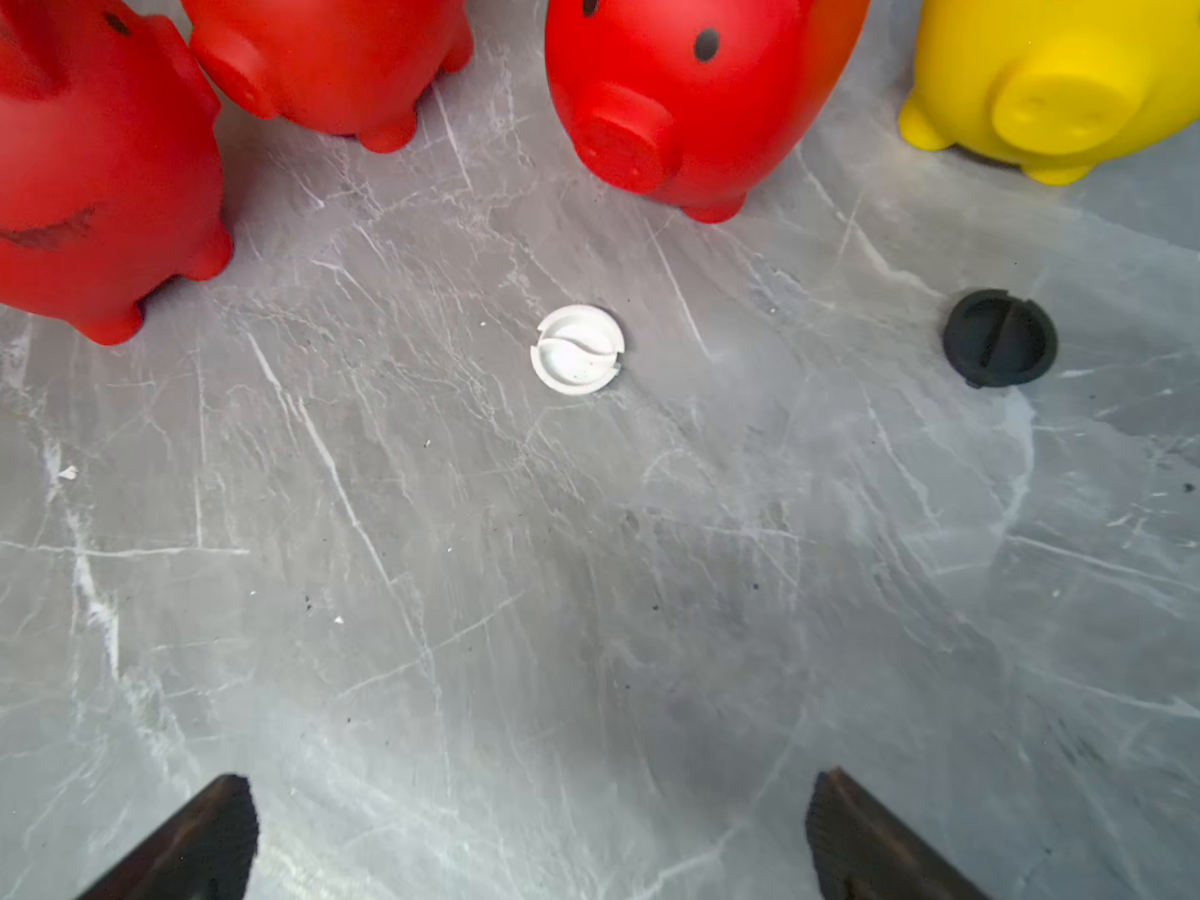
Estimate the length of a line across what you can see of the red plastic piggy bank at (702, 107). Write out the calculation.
Real size: about 8.5 cm
Edges: (555, 107), (820, 107)
Apparent size = 820 - 555 = 265 px
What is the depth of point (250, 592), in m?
0.215
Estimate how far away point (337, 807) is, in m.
0.191
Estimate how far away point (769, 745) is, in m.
0.182
